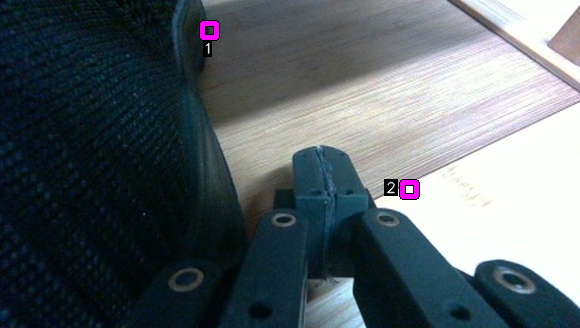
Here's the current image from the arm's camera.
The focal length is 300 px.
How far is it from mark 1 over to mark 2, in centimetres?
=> It comes to 13.8 cm.
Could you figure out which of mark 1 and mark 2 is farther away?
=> My answer is mark 1.
